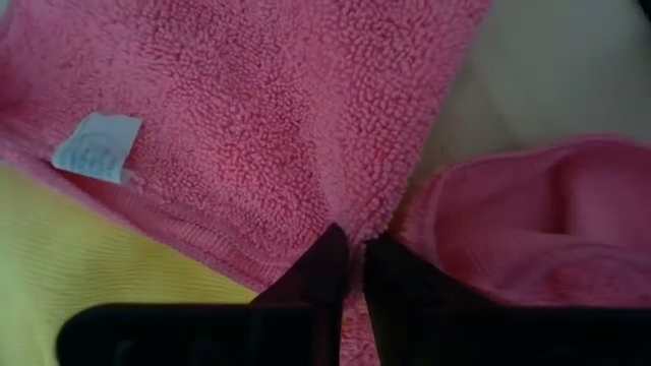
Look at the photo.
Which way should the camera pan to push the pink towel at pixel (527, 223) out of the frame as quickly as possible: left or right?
left
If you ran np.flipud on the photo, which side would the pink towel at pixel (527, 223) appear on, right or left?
right
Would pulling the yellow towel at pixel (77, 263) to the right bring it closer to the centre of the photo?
yes
